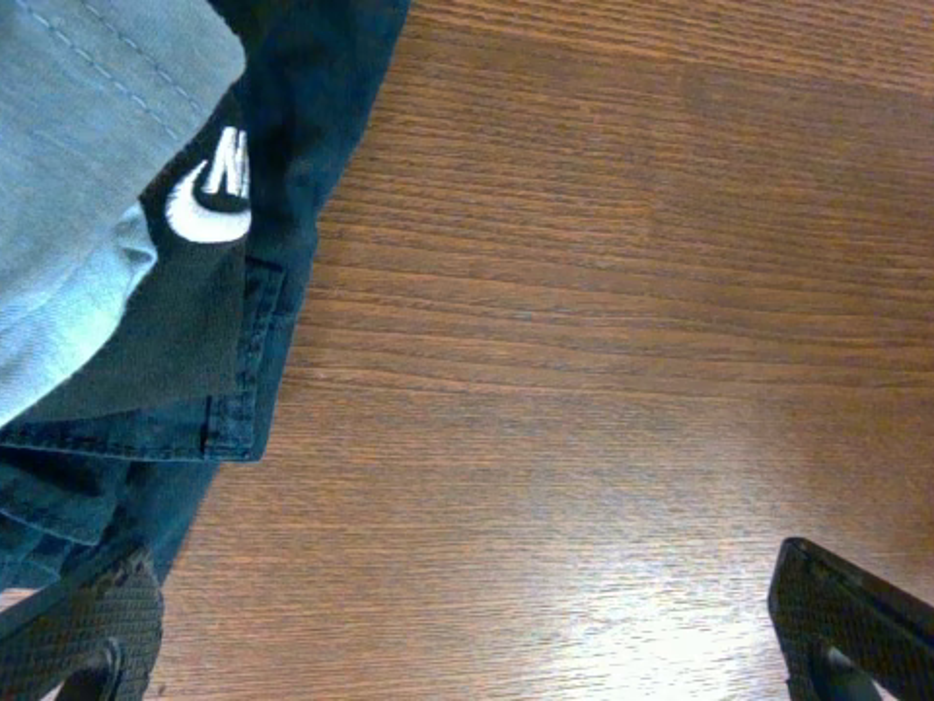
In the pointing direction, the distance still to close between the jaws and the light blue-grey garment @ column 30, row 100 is 2.4cm.
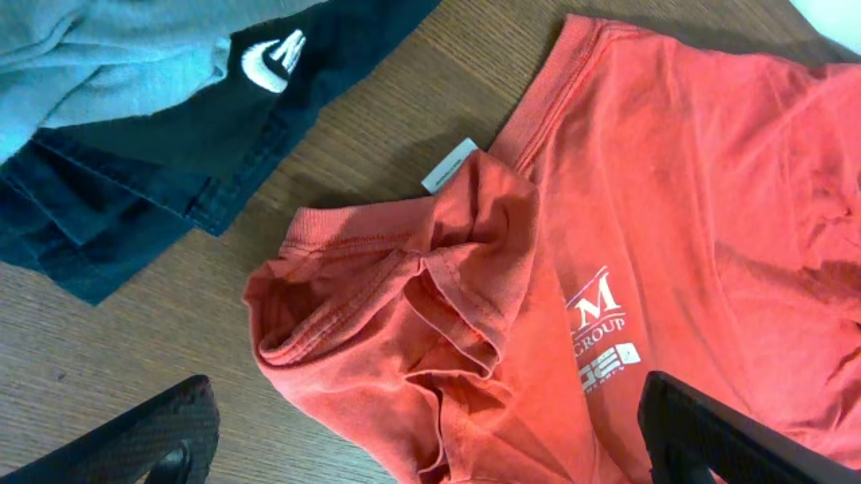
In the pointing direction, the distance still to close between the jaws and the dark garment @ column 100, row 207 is 7.5cm.
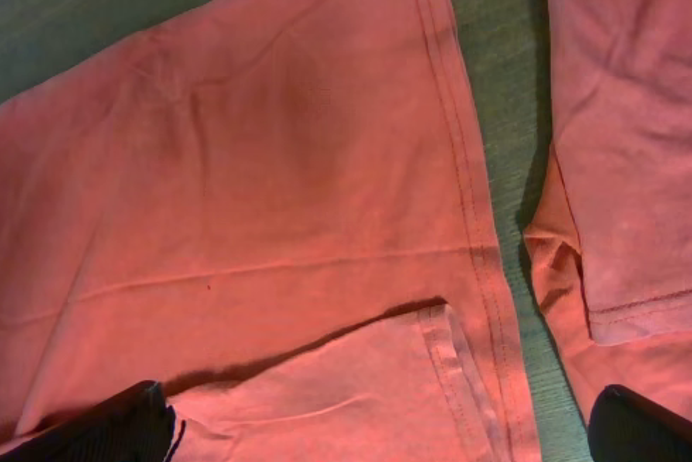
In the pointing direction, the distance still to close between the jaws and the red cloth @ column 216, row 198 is 17.7cm.
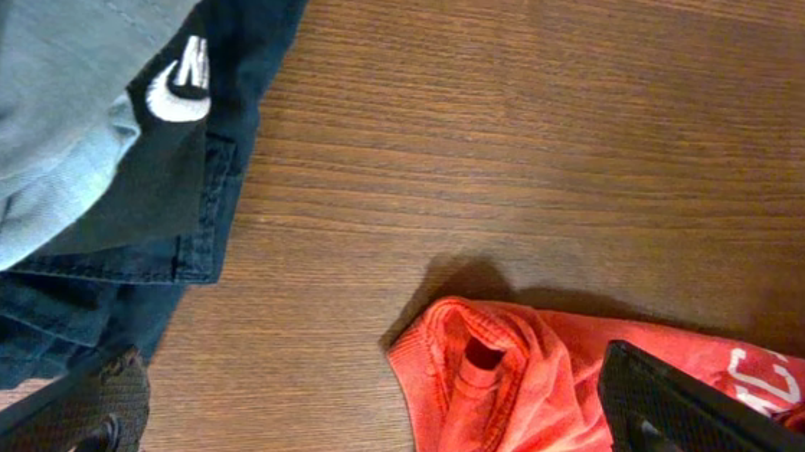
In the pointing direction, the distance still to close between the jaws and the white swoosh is 5.6cm.
